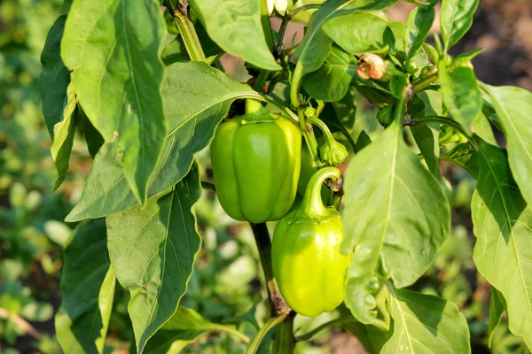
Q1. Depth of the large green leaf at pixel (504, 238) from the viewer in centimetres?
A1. 70.9 centimetres

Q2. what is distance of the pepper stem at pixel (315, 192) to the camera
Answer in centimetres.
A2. 74.2 centimetres

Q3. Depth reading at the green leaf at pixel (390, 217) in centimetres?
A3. 65.6 centimetres

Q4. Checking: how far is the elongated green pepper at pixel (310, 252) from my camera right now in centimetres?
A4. 74.1 centimetres

